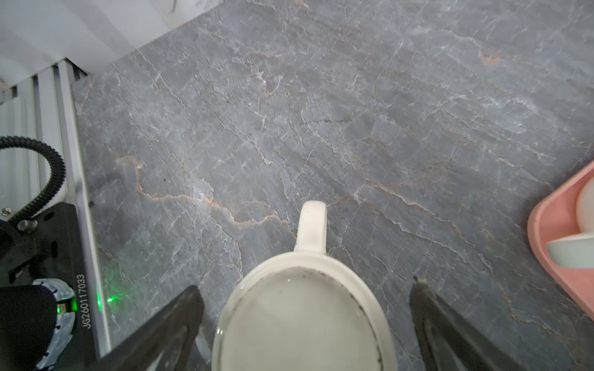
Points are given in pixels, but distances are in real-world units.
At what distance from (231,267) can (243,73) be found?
205 millimetres

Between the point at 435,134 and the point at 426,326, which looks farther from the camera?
the point at 435,134

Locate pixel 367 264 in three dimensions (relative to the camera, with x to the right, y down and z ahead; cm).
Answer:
(5.0, 6.6, 17.0)

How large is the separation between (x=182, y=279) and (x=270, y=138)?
0.481ft

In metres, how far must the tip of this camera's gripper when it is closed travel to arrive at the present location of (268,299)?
0.016

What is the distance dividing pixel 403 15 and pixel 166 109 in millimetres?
302

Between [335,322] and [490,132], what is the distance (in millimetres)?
212

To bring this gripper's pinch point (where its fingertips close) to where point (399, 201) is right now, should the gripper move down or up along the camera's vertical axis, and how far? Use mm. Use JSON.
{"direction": "up", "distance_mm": 32}

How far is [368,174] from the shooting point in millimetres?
194

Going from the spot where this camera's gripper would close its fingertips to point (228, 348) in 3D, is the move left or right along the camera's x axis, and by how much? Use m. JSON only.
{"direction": "left", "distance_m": 0.033}

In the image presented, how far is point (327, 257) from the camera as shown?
10.4 cm

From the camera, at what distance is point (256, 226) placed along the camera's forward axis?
0.627 ft

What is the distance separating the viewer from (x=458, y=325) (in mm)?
69

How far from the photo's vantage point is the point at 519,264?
158mm

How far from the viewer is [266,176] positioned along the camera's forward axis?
0.205 m

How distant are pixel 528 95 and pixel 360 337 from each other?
26.1cm

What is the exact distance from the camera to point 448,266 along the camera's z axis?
0.535ft

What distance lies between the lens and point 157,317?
0.233 feet

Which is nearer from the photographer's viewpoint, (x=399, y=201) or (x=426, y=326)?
(x=426, y=326)

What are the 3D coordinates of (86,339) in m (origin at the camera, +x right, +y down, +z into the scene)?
(-0.177, 0.121, 0.169)

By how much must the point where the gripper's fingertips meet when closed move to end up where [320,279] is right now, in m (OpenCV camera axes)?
(0.008, -0.007, 0.002)

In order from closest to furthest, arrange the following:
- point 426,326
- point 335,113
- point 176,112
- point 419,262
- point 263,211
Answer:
point 426,326
point 419,262
point 263,211
point 335,113
point 176,112

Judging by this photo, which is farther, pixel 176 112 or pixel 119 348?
pixel 176 112

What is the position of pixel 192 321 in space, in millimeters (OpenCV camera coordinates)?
(-47, 57, 88)

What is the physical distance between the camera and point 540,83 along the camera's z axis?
20.3 centimetres

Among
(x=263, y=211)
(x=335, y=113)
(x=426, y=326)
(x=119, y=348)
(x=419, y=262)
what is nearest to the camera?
(x=119, y=348)

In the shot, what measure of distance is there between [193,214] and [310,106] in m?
0.157
